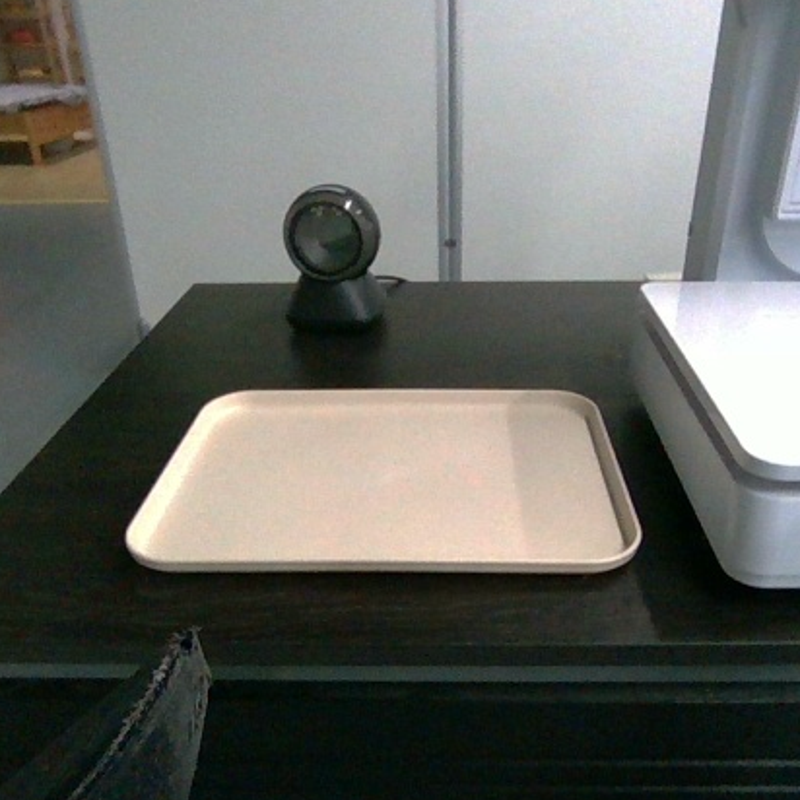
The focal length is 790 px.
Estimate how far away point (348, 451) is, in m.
0.56
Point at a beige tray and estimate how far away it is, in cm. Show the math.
Location: (280, 480)
Edge pixels: (158, 481), (622, 481)
Size in pixels = 622 − 158 = 464 px
True size ≈ 30.1 cm
Depth = focal length × true size / size in pixels = 790 × 30.1 / 464 = 51.2 cm
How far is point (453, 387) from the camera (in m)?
0.65
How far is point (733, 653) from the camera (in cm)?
39.1
